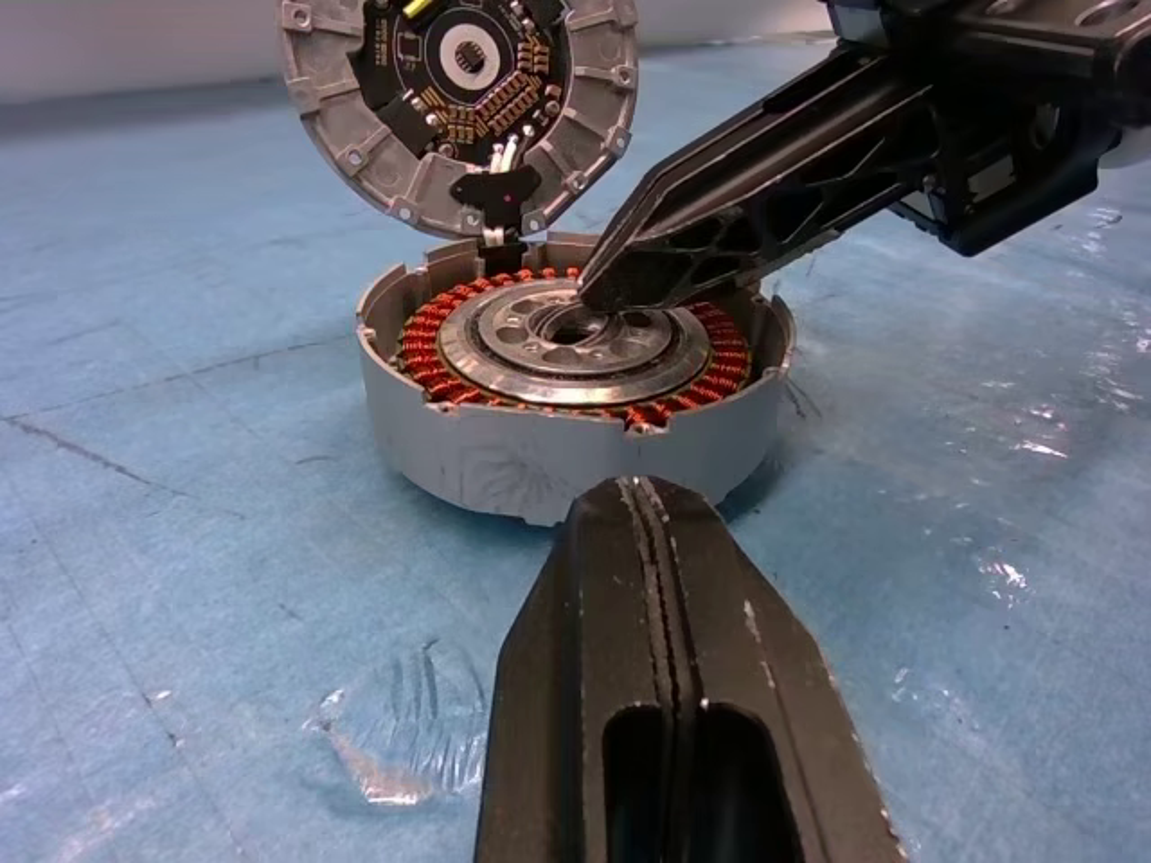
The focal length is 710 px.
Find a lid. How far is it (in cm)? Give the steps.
Location: (470, 115)
Edge pixels: (303, 121), (630, 121)
Size in pixels = 630 - 303 = 327 px
Actual size ≈ 8.2 cm
Distance = focal length × actual size / size in pixels = 710 × 8.2 / 327 = 17.8 cm
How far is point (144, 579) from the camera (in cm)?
13.0
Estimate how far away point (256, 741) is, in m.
0.105
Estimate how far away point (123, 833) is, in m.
0.093
